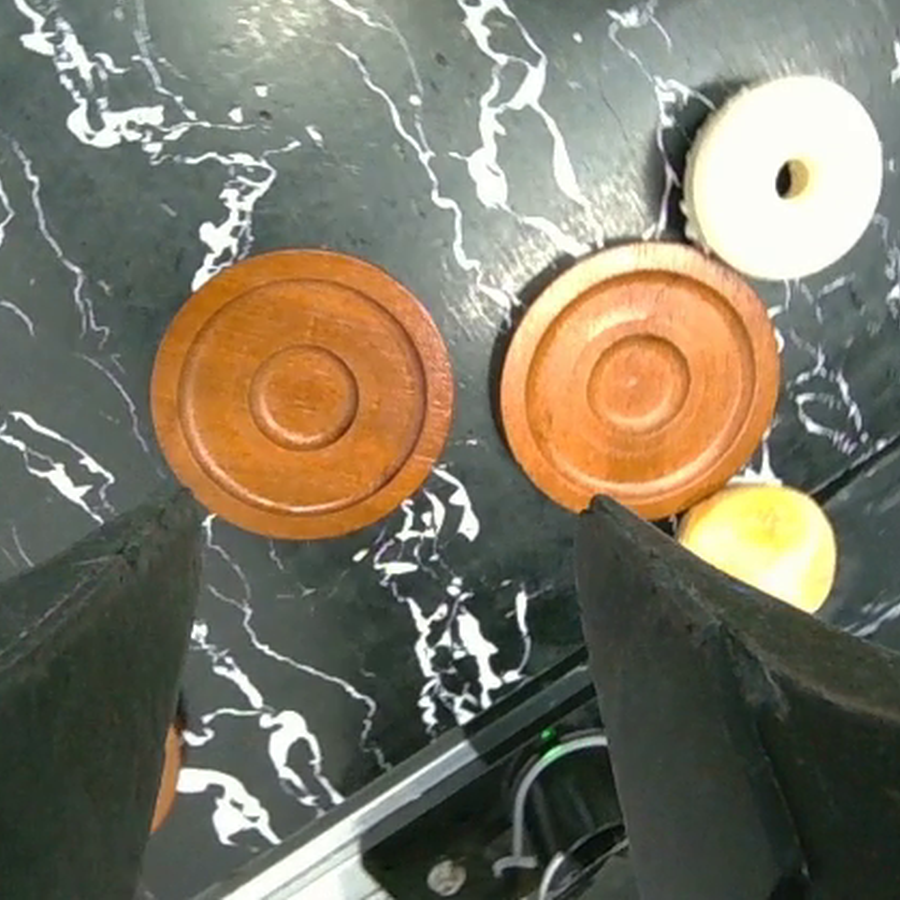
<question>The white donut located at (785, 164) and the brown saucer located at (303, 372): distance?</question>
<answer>Approx. 7.5 in.</answer>
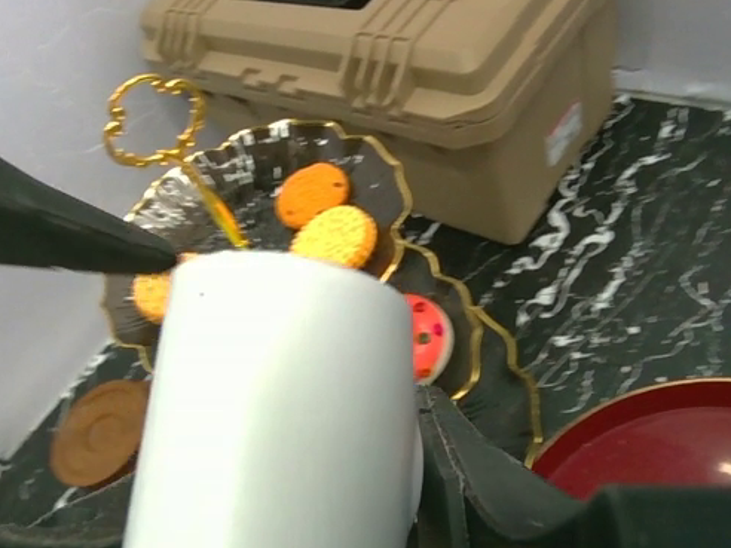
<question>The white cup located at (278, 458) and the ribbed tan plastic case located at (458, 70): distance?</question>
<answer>Approx. 16.2 in.</answer>
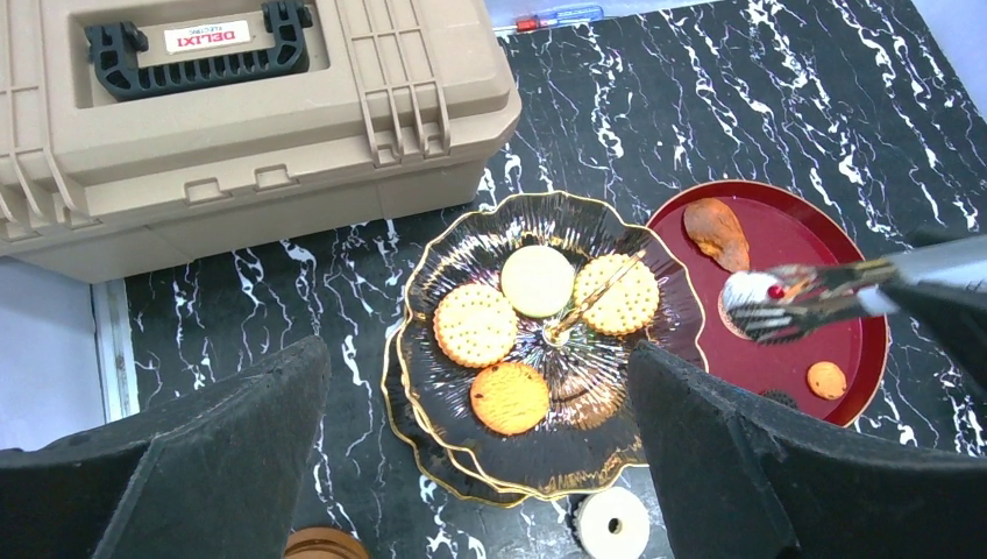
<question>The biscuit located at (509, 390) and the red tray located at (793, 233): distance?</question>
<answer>Approx. 19.8 in.</answer>
